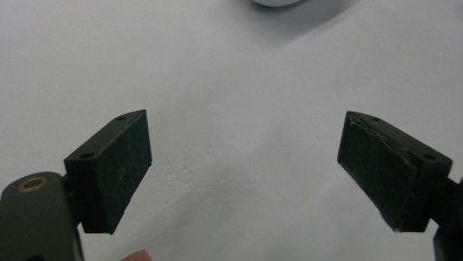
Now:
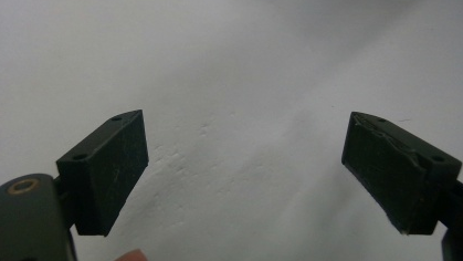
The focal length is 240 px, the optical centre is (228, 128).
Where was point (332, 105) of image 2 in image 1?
[316, 135]
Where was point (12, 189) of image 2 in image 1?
on the gripper
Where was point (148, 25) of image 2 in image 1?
[166, 60]
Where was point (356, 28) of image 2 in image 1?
[340, 71]
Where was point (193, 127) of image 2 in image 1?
[200, 148]
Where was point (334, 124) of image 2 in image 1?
[317, 151]
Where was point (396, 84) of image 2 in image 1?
hidden
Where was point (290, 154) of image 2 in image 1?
[279, 175]
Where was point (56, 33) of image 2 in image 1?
[89, 62]
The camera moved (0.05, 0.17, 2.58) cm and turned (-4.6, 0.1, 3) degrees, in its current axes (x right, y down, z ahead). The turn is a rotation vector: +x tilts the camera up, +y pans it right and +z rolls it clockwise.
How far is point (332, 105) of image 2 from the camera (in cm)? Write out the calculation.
In image 1: (316, 135)
Lens distortion: small
Corrected for the turn = (316, 135) rotated by (4.6, -0.1, -3) degrees = (315, 111)
Parallax in x = 315 - 332 = -17 px
Pixels from centre = 315 - 228 = 87 px
Depth = (focal length * move right - pixels from centre * move ahead) / parallax = (240 * 0.05 - 87 * 2.58) / (-17) = (12 - 224.46) / (-17) = -212.46 / (-17) = 12.5 cm
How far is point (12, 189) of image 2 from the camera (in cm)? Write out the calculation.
In image 1: it moves with the camera, so can't triangulate
Depth ≈ 6.2 cm
